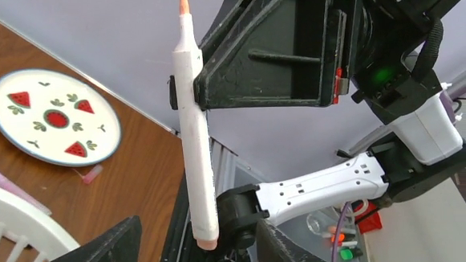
how far ahead of the gripper tips is the small pink cap along its axis
Report lengths in mm. Digits only.
=> 260
side-to-side offset of the small pink cap from fingertips
Report lengths in mm.
=> 193 to the left
